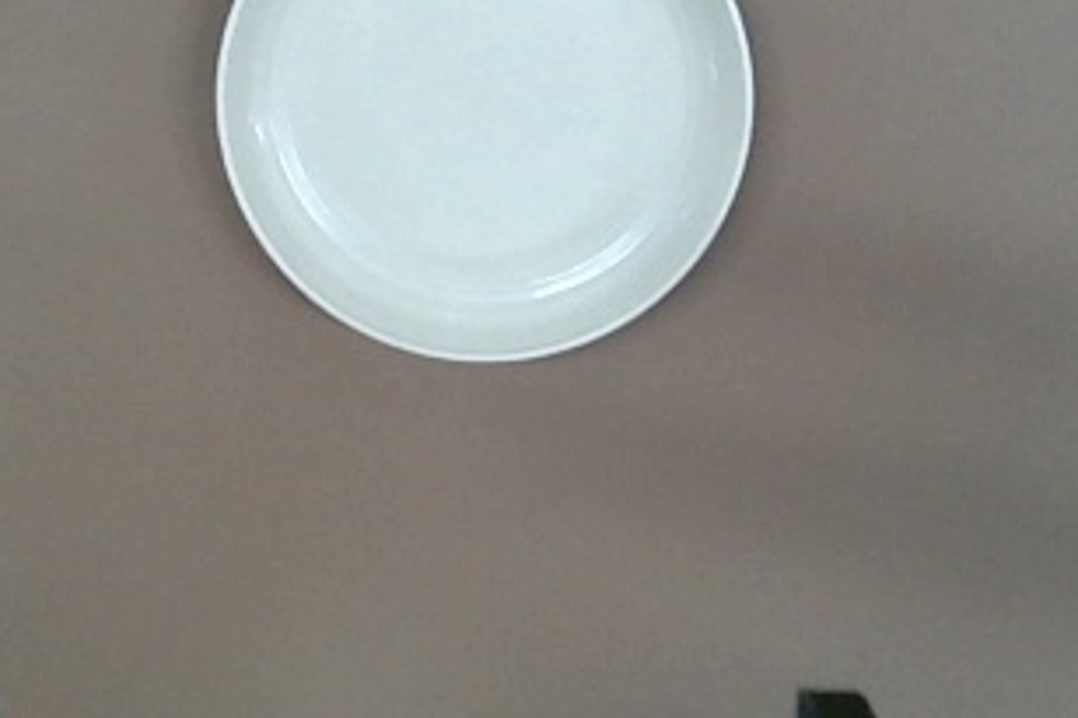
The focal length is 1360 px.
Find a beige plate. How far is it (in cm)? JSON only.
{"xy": [484, 96], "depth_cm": 51.9}
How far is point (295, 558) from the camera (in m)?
0.58
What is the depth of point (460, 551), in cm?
57.6
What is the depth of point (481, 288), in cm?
53.7
